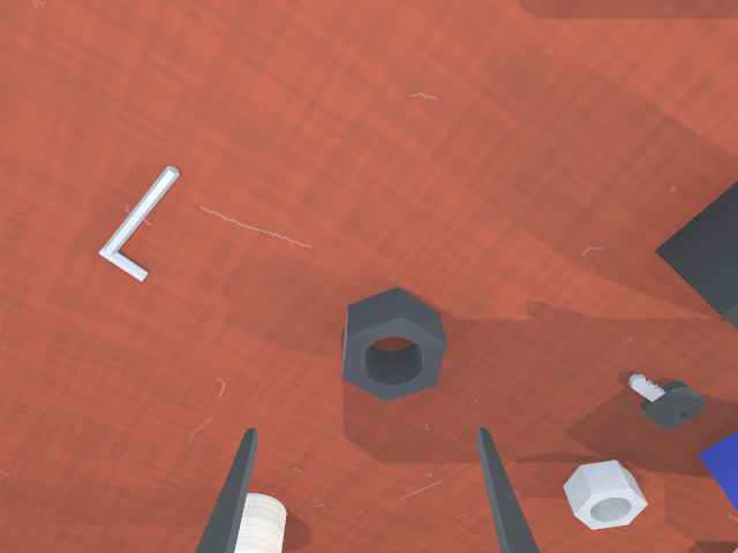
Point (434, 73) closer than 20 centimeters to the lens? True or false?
true
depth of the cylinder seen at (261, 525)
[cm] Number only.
25.9
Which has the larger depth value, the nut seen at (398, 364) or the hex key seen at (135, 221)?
nut
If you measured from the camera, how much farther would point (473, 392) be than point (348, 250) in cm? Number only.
4.2
